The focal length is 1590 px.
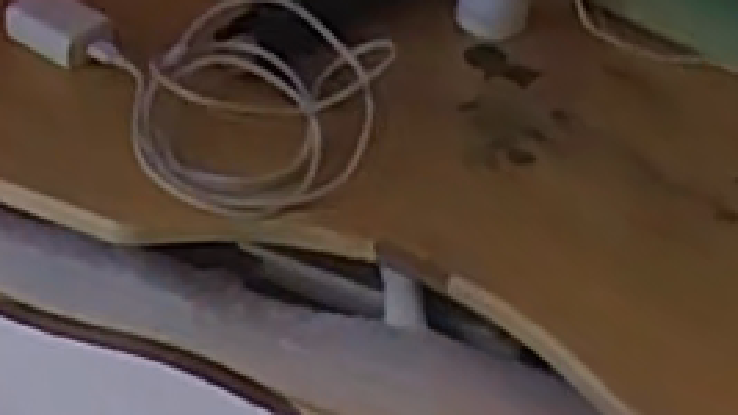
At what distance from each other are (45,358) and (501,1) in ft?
1.756

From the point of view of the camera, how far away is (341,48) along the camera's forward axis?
108.5 centimetres

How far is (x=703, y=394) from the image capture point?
36.16 inches

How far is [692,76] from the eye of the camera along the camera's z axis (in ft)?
3.825

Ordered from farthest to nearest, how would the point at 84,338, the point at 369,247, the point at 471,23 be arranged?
1. the point at 471,23
2. the point at 369,247
3. the point at 84,338

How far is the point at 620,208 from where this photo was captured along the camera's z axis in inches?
41.38

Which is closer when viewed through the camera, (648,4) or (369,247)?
(369,247)

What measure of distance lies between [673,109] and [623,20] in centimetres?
8.1

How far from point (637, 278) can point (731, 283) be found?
6.0 centimetres

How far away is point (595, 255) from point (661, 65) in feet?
0.728

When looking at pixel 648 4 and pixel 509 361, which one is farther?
pixel 648 4

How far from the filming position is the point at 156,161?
1.019 m

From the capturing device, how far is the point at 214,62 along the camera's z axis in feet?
3.419

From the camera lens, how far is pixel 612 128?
1.116 metres

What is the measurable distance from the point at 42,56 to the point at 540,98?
34.3 cm

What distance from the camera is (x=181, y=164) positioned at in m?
1.012

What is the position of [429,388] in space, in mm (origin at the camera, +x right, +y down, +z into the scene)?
(36, 108, 950)

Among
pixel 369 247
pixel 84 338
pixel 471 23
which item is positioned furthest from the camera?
pixel 471 23

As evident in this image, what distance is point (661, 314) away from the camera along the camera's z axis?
0.970 m

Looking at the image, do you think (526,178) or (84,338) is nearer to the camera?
(84,338)

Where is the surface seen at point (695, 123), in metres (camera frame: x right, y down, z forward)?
(0.228, -0.059, 1.133)

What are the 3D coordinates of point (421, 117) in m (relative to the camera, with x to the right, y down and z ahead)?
(0.035, -0.060, 1.072)

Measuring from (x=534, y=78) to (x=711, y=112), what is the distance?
0.127m
